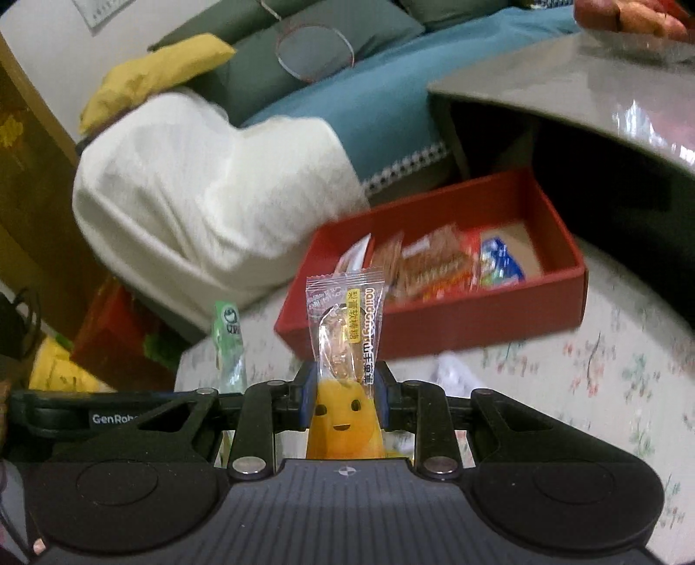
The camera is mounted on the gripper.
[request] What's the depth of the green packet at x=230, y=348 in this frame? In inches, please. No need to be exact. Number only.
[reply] 8
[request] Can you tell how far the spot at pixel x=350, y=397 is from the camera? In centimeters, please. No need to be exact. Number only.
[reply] 13
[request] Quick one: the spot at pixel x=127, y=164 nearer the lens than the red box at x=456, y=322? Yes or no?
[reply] No
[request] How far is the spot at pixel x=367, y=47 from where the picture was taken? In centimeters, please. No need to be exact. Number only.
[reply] 75
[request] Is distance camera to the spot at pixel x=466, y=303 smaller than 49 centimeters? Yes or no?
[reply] Yes
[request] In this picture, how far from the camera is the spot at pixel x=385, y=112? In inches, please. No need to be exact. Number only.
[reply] 16
